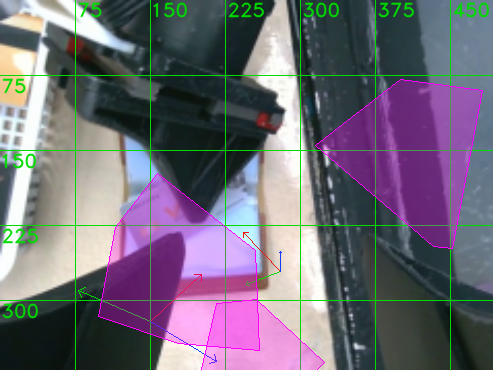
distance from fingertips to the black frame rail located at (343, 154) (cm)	15.7
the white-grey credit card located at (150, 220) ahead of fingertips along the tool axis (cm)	4.7
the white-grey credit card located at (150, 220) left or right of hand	left
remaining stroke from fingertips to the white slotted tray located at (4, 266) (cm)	1.3
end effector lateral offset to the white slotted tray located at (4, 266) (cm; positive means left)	15.9
